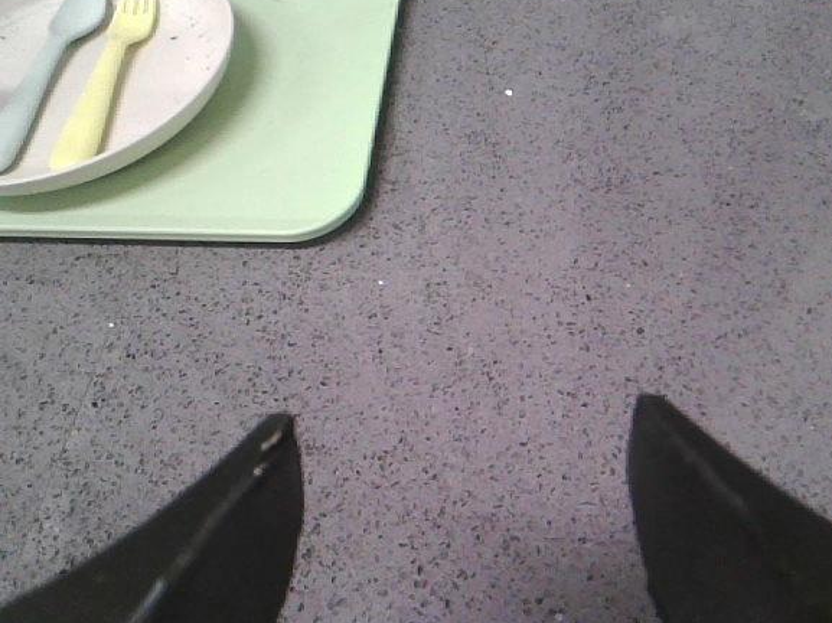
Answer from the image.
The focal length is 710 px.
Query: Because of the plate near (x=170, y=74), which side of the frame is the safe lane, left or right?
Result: right
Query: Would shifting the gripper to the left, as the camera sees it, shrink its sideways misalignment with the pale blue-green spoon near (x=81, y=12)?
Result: yes
